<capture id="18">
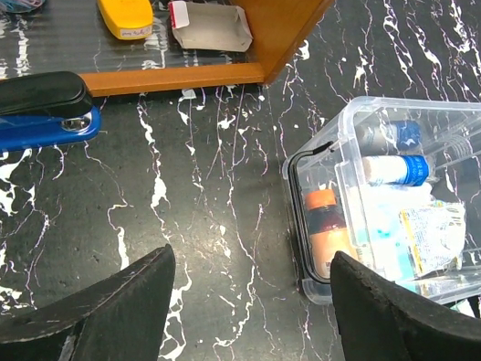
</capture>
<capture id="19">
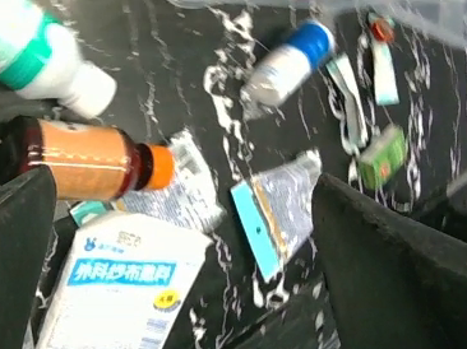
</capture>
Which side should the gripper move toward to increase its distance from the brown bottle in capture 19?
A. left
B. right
B
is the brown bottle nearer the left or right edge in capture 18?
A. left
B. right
B
